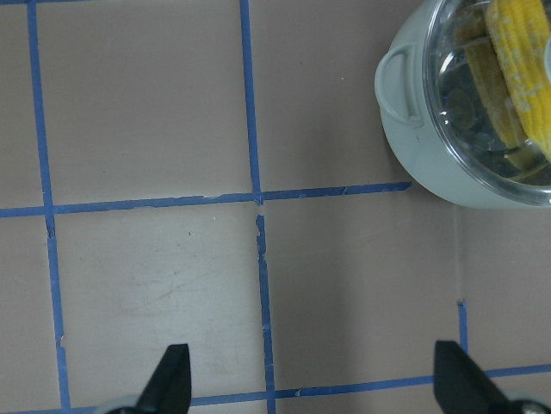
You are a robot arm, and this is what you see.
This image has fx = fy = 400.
[request] whats the distance gripper tips -> the lid at pixel (486, 60)
[cm] Just the number.
[reply] 40.3
[request] What forward advance puts the fingertips level with the corn at pixel (517, 25) (cm)? Just the number.
[reply] 24.5
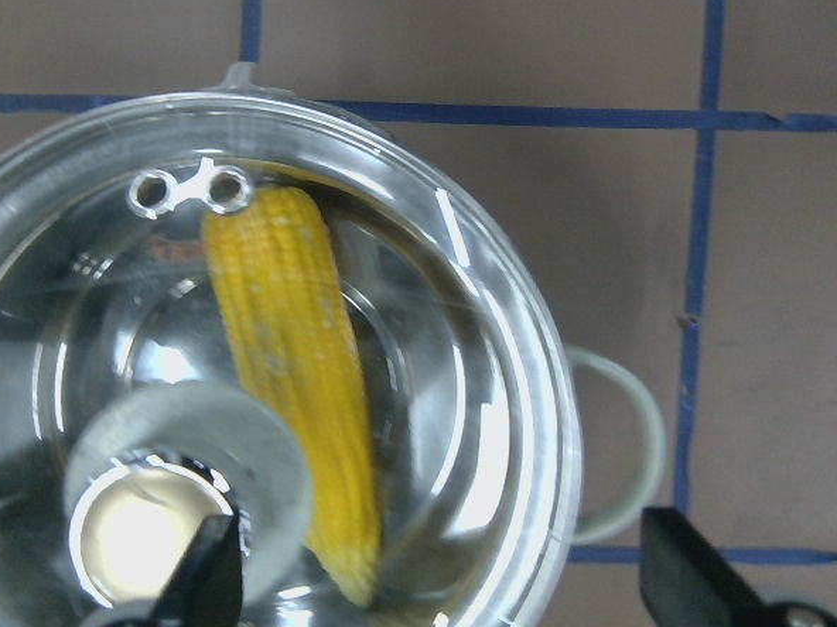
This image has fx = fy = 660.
[request] whats the distance gripper tips -> the lid at pixel (78, 308)
[cm] Just the number.
[reply] 19.7
[request] What forward advance puts the fingertips level with the corn at pixel (273, 273) (cm)? Just the number.
[reply] 9.6
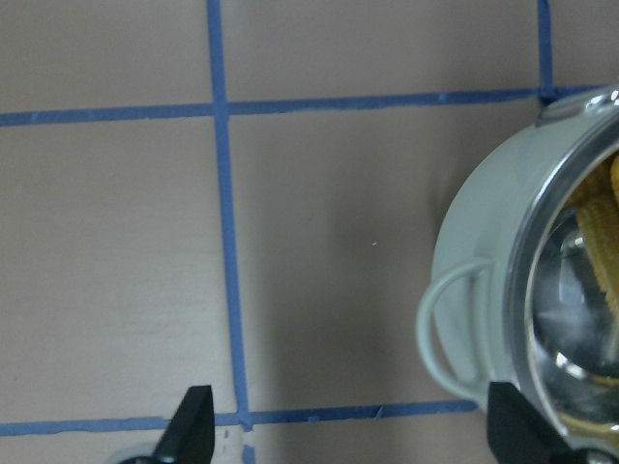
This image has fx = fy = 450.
[request] whats the distance gripper tips -> the pot at pixel (510, 263)
[cm] Just the number.
[reply] 10.1
